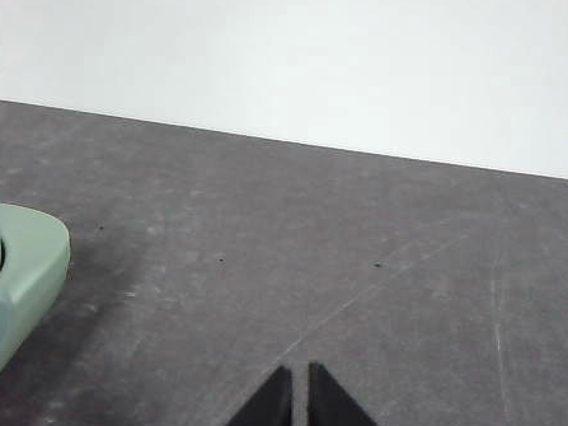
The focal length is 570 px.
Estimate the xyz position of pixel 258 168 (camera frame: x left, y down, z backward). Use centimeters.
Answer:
(2.8, -4.9, -63.2)

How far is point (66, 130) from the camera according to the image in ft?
2.184

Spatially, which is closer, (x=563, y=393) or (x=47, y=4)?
(x=563, y=393)

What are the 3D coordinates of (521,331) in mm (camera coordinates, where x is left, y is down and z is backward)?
(-169, 84, -402)

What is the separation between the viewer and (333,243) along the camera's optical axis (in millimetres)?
491

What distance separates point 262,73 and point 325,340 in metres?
0.422

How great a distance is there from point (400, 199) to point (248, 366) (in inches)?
12.59

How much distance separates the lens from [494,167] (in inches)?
28.49

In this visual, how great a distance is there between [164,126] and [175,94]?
0.137 feet

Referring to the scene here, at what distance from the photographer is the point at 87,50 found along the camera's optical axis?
711 millimetres

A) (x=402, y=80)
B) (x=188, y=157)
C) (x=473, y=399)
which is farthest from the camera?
(x=402, y=80)

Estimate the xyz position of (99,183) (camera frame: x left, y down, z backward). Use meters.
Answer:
(0.172, -0.027, -0.545)

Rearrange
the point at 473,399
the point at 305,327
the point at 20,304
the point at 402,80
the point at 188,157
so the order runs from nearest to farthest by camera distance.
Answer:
the point at 20,304 → the point at 473,399 → the point at 305,327 → the point at 188,157 → the point at 402,80

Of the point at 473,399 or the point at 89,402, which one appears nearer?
the point at 89,402

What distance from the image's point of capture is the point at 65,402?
0.968 feet

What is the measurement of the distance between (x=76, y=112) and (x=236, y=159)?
0.747ft

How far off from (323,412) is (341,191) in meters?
0.509

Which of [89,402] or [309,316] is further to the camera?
[309,316]

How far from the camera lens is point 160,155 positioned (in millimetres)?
629

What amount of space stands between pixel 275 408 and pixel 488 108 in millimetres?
665

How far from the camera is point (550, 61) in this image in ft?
2.181

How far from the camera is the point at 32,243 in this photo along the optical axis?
0.325 m

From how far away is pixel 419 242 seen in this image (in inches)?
20.19
